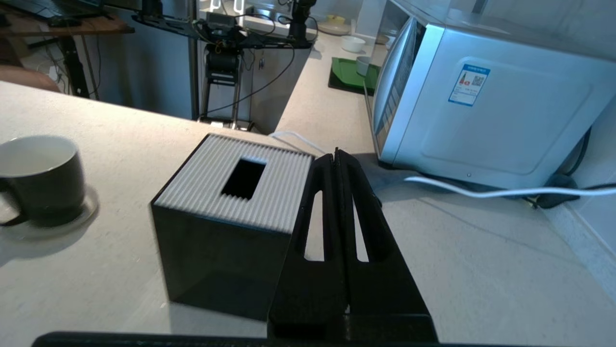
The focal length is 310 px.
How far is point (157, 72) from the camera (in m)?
1.70
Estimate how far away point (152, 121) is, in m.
0.64
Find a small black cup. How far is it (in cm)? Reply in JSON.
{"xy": [41, 178], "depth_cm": 34.4}
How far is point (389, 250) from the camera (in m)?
0.08
